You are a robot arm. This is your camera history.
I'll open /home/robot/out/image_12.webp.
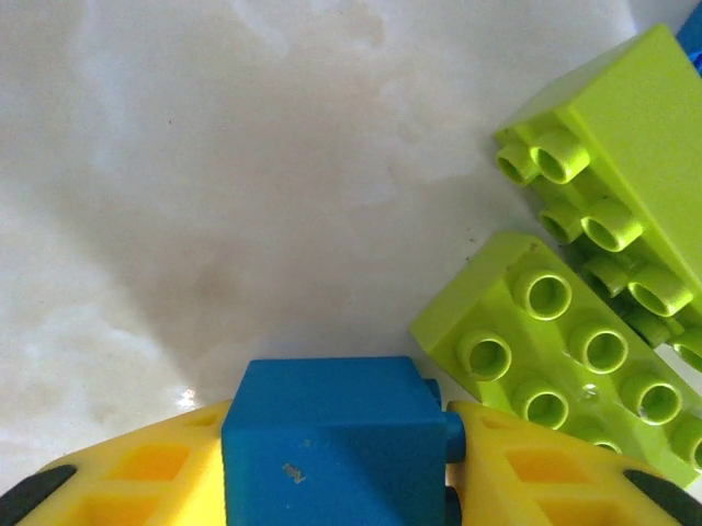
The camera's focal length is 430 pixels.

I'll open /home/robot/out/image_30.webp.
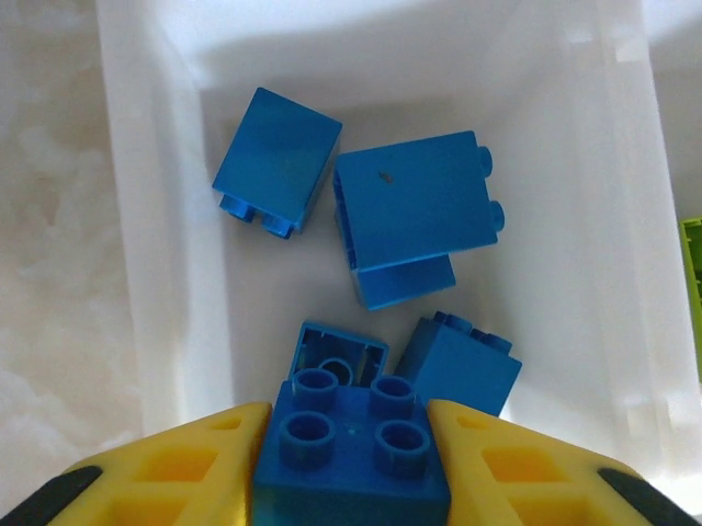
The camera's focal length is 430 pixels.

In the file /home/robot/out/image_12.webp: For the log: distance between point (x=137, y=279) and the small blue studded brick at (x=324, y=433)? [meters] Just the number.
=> 0.06
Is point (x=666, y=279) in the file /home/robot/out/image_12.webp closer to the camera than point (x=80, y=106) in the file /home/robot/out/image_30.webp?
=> Yes.
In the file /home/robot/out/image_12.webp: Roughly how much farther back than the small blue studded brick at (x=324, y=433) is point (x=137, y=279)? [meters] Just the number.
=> 0.03
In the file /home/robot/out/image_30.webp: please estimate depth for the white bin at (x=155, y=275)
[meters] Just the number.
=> 0.10
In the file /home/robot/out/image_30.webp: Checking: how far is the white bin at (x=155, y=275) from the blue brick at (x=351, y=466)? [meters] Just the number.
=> 0.06
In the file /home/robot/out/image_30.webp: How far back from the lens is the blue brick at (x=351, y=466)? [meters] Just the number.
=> 0.07
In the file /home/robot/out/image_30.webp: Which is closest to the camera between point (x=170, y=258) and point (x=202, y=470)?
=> point (x=202, y=470)
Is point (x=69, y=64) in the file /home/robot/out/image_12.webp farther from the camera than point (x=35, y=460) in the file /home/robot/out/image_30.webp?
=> No.
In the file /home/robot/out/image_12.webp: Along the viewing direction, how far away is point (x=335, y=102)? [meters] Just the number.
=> 0.10
